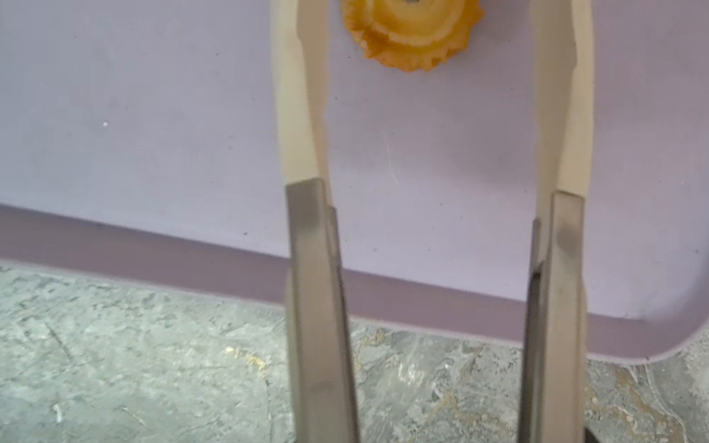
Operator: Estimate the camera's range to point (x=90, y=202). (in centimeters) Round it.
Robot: about 16 centimeters
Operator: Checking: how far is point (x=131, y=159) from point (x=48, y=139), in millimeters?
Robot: about 21 millimeters
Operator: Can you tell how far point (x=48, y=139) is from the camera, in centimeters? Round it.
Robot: about 15 centimeters
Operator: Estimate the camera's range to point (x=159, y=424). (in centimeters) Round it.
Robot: about 18 centimeters
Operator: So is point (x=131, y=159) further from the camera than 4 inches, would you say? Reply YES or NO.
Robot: YES
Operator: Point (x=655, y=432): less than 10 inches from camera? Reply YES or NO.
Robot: YES
